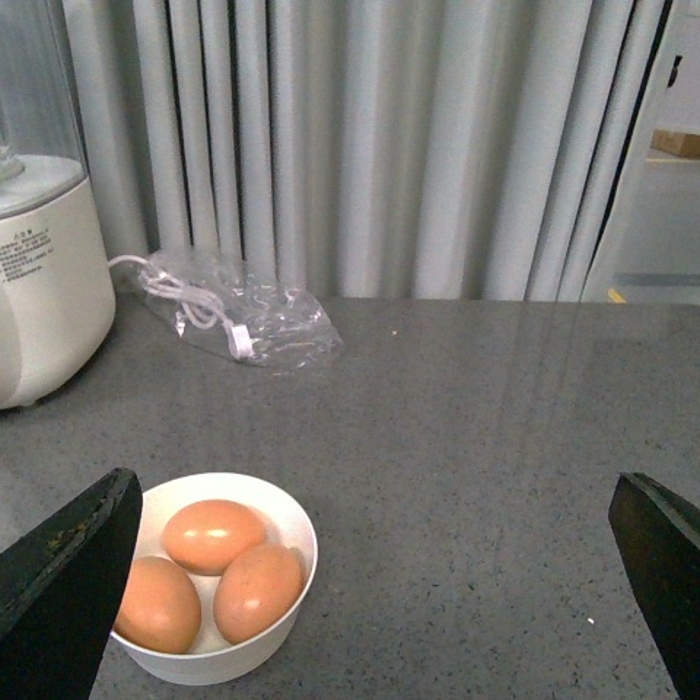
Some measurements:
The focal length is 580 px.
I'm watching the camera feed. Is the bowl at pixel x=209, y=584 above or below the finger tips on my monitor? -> below
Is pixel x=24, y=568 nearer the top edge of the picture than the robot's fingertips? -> no
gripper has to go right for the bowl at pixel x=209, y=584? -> no
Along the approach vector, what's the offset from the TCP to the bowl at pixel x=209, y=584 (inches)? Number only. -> 5.6
